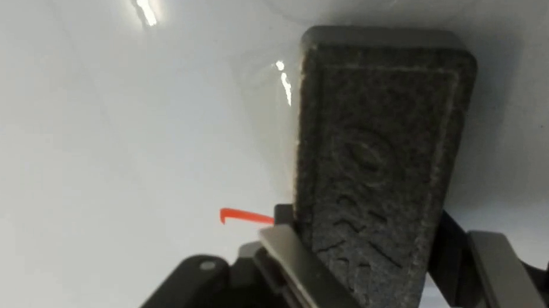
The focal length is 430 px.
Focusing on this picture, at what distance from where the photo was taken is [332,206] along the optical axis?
0.145m

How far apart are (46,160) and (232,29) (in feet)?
0.353

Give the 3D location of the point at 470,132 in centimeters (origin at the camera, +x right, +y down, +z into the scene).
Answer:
(7.3, -0.8, 16.1)

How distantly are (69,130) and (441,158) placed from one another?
14.9cm

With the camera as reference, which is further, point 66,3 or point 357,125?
point 66,3

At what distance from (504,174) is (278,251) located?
104mm

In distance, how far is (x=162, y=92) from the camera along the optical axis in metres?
0.170

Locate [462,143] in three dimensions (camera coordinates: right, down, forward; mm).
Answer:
(71, -4, 162)

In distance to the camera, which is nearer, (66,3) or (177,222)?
(66,3)

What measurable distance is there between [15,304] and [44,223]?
74 millimetres

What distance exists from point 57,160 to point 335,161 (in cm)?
12.9

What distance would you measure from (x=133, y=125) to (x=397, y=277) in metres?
0.120

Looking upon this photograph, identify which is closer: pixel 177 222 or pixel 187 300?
pixel 187 300

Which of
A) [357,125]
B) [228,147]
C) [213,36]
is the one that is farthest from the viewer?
[228,147]

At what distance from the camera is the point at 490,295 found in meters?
0.097

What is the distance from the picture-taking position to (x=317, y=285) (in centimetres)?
9.7

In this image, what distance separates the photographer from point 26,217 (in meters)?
0.215

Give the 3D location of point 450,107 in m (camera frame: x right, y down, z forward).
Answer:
(0.052, -0.014, 0.128)

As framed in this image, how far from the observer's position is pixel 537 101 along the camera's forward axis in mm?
151

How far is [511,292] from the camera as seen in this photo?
0.096 m

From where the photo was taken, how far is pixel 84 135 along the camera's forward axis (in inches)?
7.31

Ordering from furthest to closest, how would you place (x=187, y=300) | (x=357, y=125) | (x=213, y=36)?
(x=213, y=36), (x=357, y=125), (x=187, y=300)

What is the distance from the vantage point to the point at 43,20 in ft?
0.529
